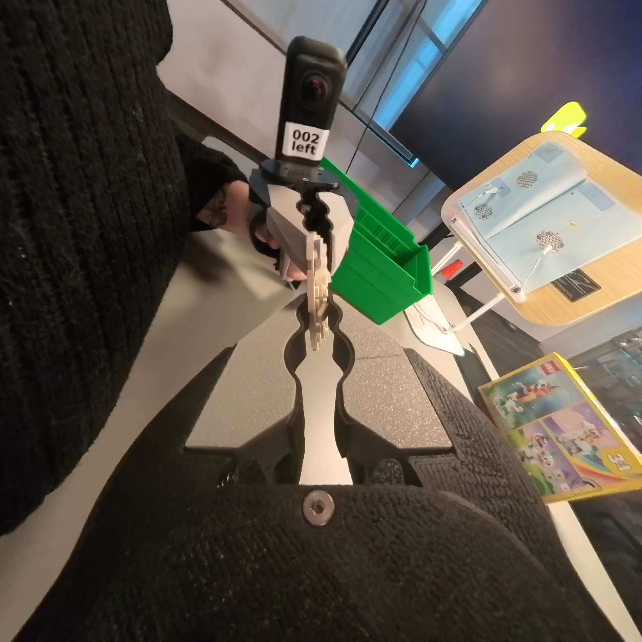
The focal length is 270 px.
the point at (264,238) compared to the point at (26,30), nearer: The point at (26,30)
camera range to the point at (28,167): 82 millimetres
Distance (the point at (28,167), the point at (356,71)): 2894 millimetres
distance between the point at (172,273) and the point at (264,238): 91 millimetres
the point at (172,273) depth (from camera): 208 millimetres
the point at (18,48) / the point at (26,30) distance: 7 millimetres
